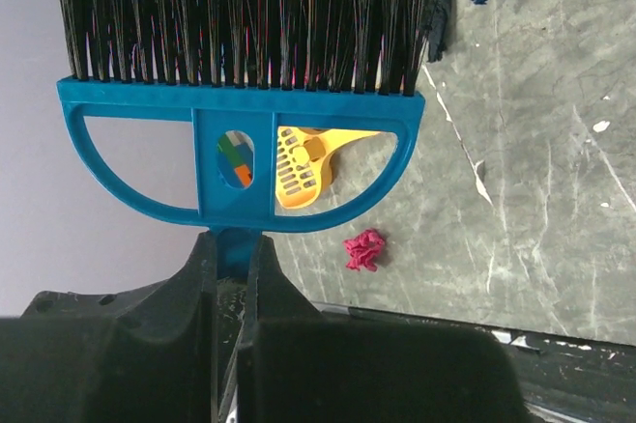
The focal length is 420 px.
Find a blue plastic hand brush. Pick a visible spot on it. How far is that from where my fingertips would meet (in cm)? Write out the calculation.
Where the fingertips would meet: pixel (240, 242), depth ≈ 14.9 cm
Blue plastic hand brush: pixel (245, 48), depth ≈ 11.5 cm
Ahead = object depth − fingertip depth = 11.5 − 14.9 = -3.4 cm
Right of the fingertips ≈ 0.2 cm
Down from the fingertips ≈ -5.7 cm
Distance = √(ahead² + right² + down²) = √((-3.4)² + 0.2² + (-5.7)²) = 6.6 cm
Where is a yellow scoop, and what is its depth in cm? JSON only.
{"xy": [307, 145], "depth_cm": 39.8}
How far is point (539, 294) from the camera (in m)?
0.29
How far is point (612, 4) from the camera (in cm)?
19.5
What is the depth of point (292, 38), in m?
0.11
